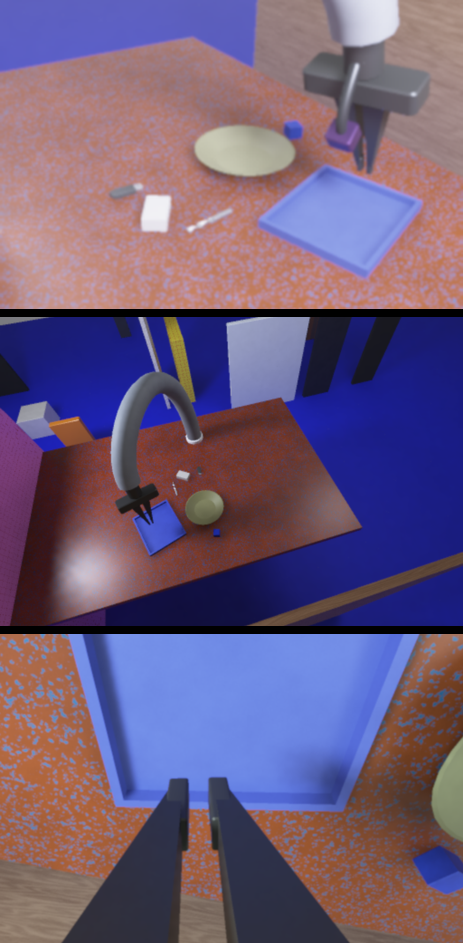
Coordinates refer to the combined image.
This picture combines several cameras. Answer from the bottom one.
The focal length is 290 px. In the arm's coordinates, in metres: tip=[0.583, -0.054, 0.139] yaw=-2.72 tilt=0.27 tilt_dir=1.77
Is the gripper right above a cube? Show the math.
Cube: pixel (444, 870)
Going straight down, the gripper lands at: (204, 694)
Offset right in the picture ≈ 0.197 m
Offset up in the picture ≈ -0.149 m
Picture right, in the arm's axes = (cos(yaw), sin(yaw)) = (cos(-2.72), sin(-2.72)) = (-0.912, -0.409)
Picture up, in the arm's axes = (-sin(yaw), cos(yaw)) = (0.409, -0.912)
Move = offset right * picture right + offset up * picture up = 0.197 * (-0.912, -0.409) + (-0.149) * (0.409, -0.912) = (-0.241, 0.055) m
Target = tip + move = (0.583, -0.054) + (-0.241, 0.055) = (0.342, 0.001) m
Length of the move = sqrt((-0.241)^2 + 0.055^2) = 0.247 m
Lined up (within 0.02 m)? 0.247 >= 0.02, so no
